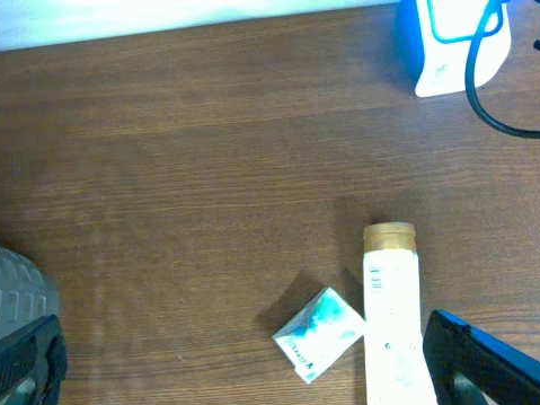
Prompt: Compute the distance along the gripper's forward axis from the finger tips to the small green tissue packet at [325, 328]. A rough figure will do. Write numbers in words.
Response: Eighteen centimetres.

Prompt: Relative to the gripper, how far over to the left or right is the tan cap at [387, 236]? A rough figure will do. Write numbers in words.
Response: Right by fourteen centimetres.

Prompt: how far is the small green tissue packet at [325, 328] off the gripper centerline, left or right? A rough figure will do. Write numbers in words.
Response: Right by seven centimetres.

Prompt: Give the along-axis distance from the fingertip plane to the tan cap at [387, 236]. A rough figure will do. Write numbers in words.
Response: Twenty-three centimetres.

